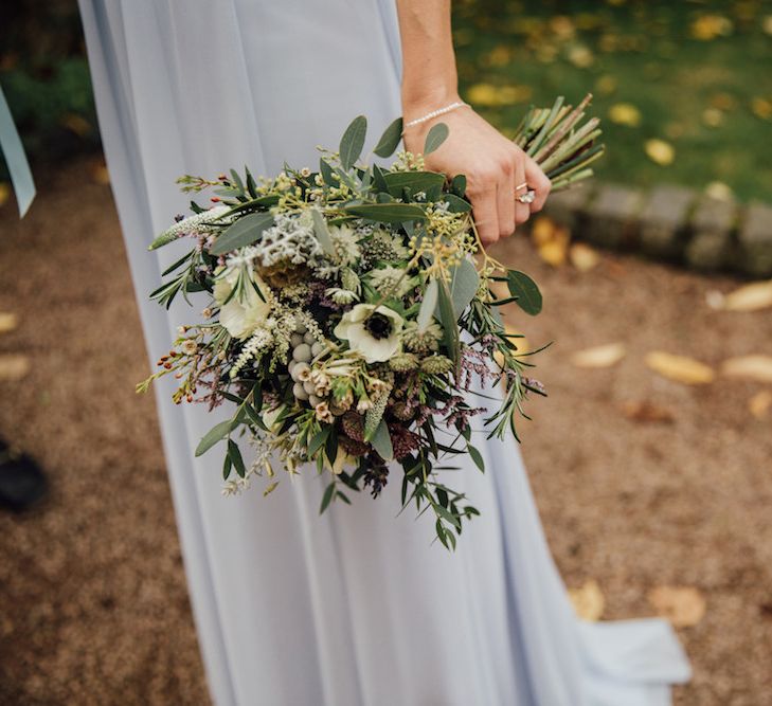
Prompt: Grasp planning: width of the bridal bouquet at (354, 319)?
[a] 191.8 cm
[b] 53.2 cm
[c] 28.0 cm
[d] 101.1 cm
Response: [c]

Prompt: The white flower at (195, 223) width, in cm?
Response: 1.4 cm

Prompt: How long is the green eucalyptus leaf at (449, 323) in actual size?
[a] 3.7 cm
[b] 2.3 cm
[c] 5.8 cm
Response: [c]

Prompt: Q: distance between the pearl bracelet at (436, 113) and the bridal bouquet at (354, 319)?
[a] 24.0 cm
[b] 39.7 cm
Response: [a]

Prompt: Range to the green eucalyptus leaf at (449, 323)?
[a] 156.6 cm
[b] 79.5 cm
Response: [b]

